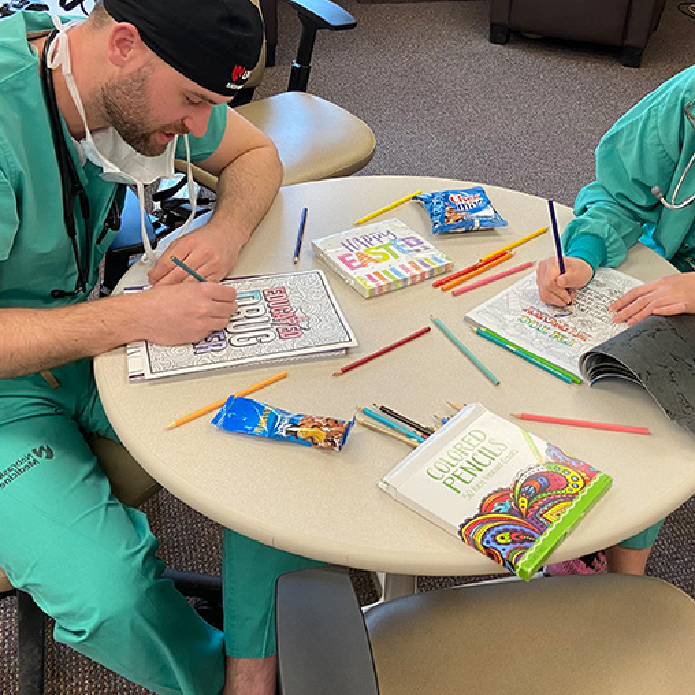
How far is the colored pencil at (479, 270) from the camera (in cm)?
141.8
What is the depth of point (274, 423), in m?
1.082
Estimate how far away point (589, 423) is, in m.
1.151
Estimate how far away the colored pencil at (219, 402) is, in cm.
112.7
